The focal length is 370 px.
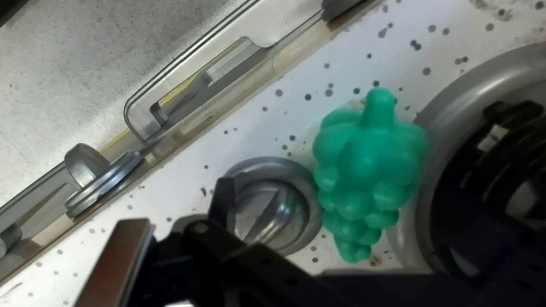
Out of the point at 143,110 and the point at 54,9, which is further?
the point at 54,9

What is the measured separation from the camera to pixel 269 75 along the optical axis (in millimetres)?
162

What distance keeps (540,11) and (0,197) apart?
1019mm

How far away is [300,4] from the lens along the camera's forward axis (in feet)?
0.89

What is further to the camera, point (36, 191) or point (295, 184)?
point (36, 191)

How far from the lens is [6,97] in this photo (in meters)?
0.75

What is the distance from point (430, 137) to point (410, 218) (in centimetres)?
3.6

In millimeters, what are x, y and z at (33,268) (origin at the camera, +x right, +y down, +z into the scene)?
(-126, 60, 194)

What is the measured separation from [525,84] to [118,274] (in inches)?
5.80

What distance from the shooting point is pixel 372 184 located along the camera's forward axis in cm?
13.5

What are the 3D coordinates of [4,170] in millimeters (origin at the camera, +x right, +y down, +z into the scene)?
(-594, 38, 813)

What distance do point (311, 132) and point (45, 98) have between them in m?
0.76

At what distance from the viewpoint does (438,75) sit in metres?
0.15

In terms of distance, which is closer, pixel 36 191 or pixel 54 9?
pixel 36 191

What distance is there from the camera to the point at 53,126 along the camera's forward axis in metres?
0.77

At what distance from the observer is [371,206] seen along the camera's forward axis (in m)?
0.14

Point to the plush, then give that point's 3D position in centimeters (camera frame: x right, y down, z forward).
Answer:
(367, 167), at (3.4, 0.5, 13.1)

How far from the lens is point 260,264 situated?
88 mm
